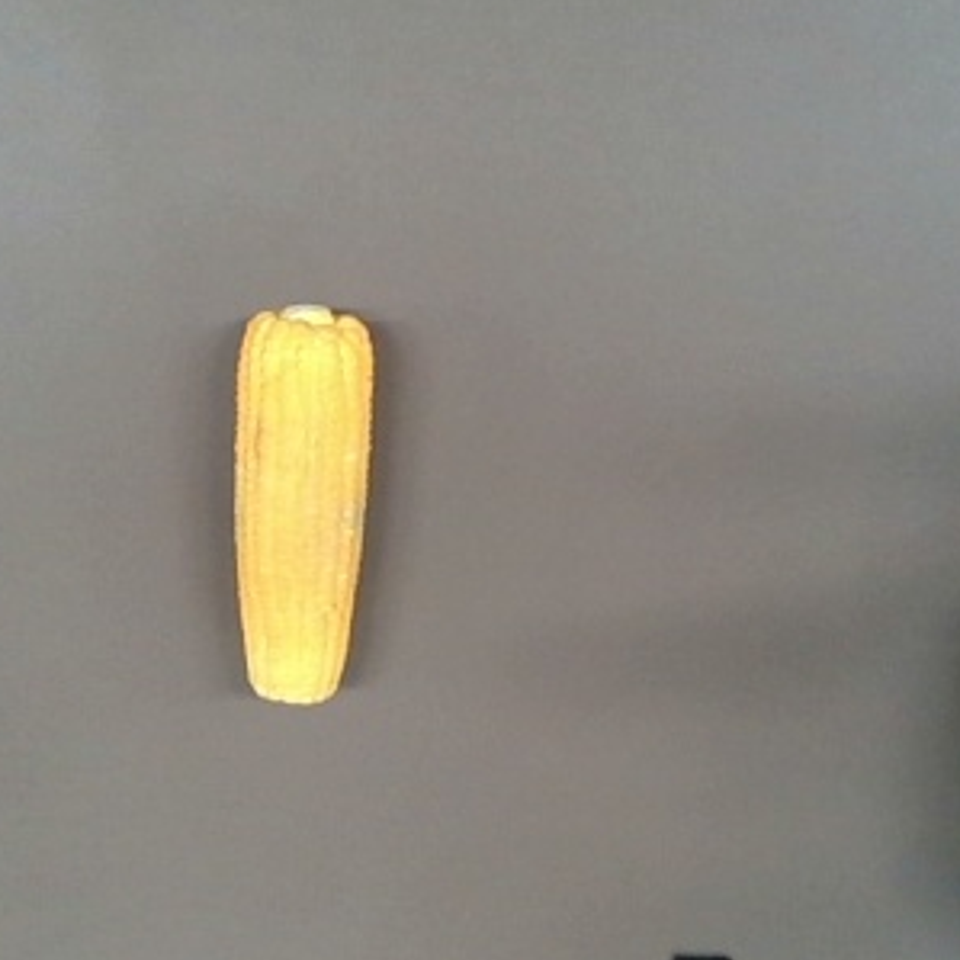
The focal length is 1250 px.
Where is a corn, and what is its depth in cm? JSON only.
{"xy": [306, 357], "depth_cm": 45.0}
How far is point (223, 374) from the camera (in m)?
0.495
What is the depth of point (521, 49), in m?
0.466
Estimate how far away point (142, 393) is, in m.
0.497
